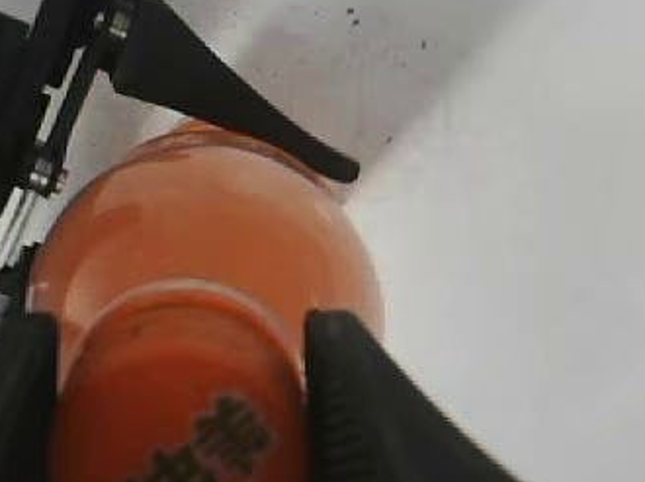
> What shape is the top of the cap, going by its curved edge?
Round
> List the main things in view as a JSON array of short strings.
["bottle with an orange body", "red-orange cap", "black gripper fingers", "pale surface"]
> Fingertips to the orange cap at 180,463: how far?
Approximately 0.019 metres.
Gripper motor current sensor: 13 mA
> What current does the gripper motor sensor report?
13 mA
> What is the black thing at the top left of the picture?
Part of a robot gripper
